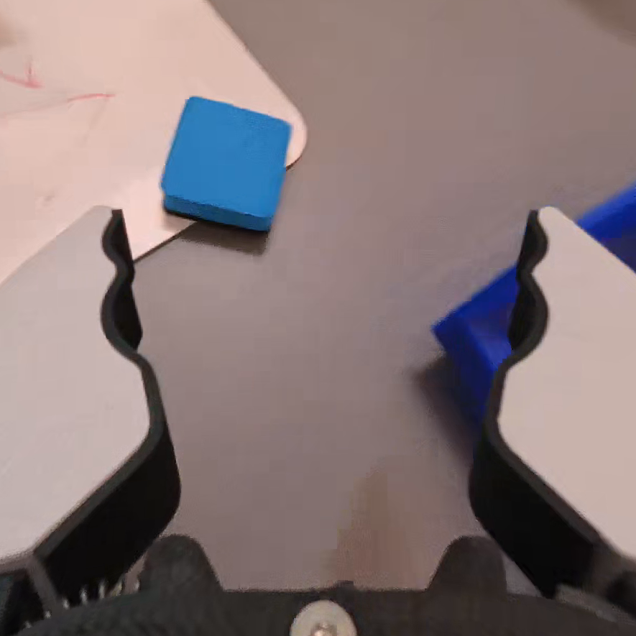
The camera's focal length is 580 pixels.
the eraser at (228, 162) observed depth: 24.0 cm
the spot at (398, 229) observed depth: 27.6 cm
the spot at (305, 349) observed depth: 25.4 cm
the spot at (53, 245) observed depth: 10.8 cm
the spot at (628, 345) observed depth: 8.7 cm
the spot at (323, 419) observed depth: 24.9 cm
